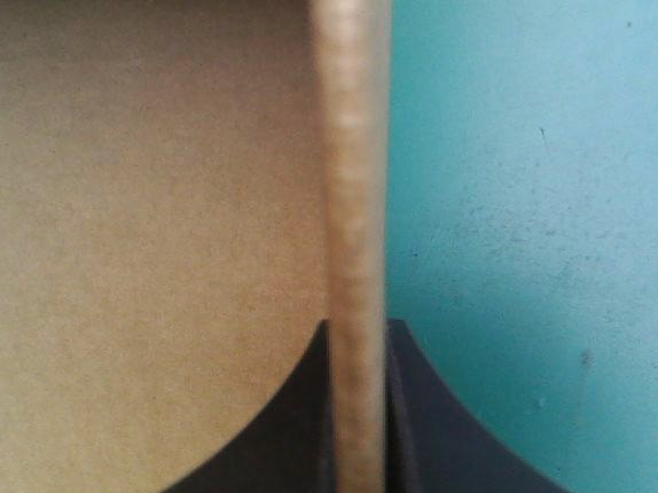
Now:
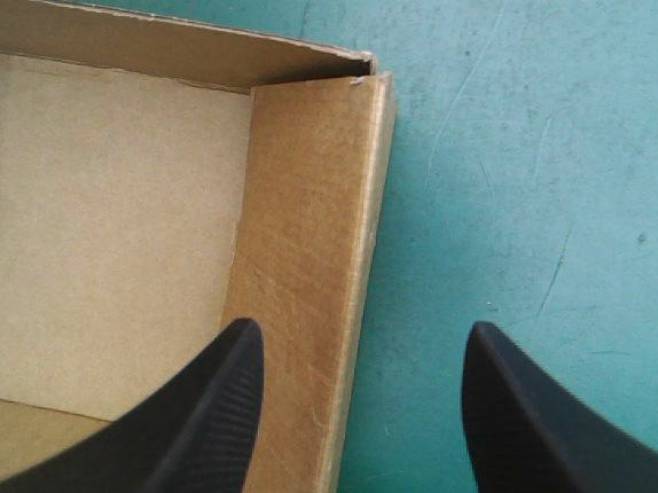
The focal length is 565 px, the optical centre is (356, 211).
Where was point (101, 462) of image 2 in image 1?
on the gripper
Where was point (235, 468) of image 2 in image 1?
on the gripper
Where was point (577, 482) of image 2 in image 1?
on the gripper
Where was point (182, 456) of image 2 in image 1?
on the gripper
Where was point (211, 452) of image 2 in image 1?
on the gripper
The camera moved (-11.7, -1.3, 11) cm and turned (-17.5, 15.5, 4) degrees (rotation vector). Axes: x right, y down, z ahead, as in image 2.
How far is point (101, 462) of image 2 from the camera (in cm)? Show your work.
In image 1: it moves with the camera, so can't triangulate
Depth ≈ 6.9 cm
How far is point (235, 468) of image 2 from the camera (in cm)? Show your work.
In image 1: it moves with the camera, so can't triangulate
Depth ≈ 10.1 cm
